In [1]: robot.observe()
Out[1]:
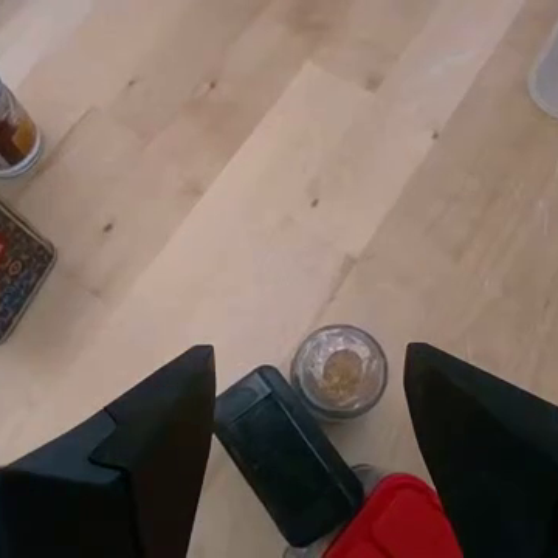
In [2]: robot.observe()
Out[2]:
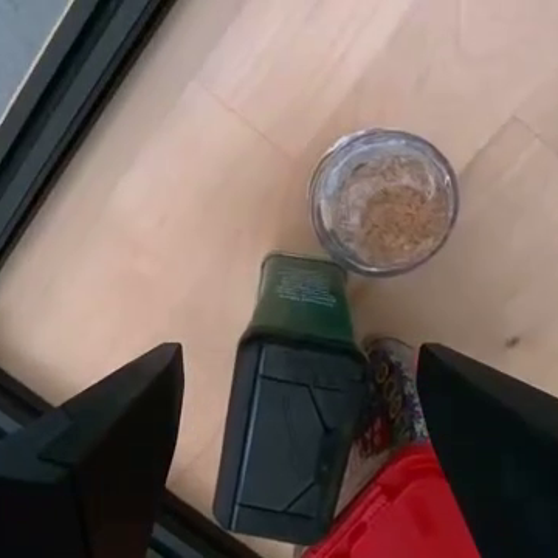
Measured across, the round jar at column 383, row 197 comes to 3.8cm.
